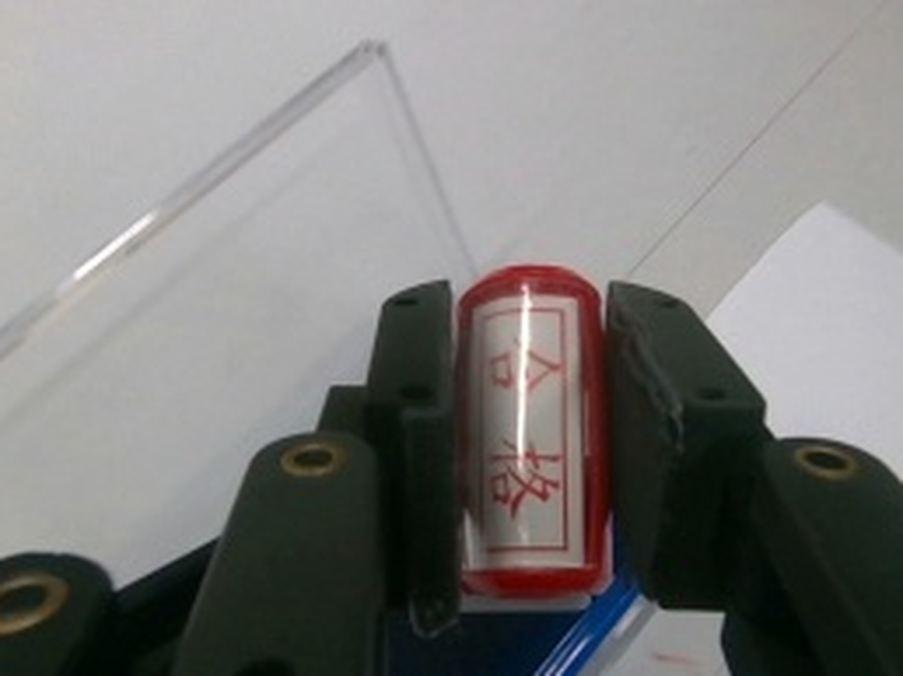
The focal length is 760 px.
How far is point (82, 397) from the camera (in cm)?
23.1
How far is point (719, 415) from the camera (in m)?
0.082
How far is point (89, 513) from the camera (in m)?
0.217
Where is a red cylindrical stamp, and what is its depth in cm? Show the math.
Position in the image: (533, 429)
Opposite edges: (527, 267), (538, 599)
Size in pixels = sqrt((538 - 527)**2 + (599 - 267)**2) = 332 px
True size ~ 4.7 cm
Depth = focal length * true size / size in pixels = 760 * 4.7 / 332 = 10.8 cm
